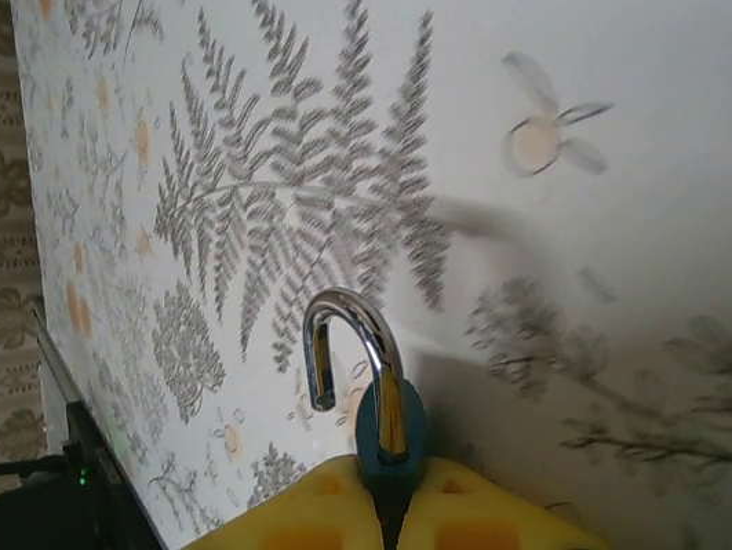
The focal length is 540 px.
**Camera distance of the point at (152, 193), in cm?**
21.3 centimetres.

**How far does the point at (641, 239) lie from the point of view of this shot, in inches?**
2.5 inches.

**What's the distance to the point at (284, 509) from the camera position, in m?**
0.074 metres.

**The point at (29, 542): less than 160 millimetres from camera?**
No.

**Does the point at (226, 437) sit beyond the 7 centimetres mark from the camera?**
Yes.

